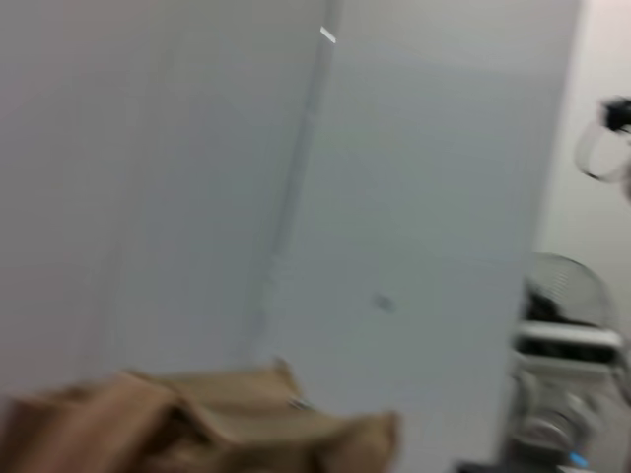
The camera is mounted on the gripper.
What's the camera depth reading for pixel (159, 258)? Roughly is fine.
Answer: 76cm
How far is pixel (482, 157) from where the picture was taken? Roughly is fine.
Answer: 92cm
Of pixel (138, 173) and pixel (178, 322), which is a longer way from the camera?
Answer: pixel (178, 322)
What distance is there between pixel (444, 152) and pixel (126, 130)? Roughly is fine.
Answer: 50cm
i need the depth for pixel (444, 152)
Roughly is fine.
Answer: 94cm
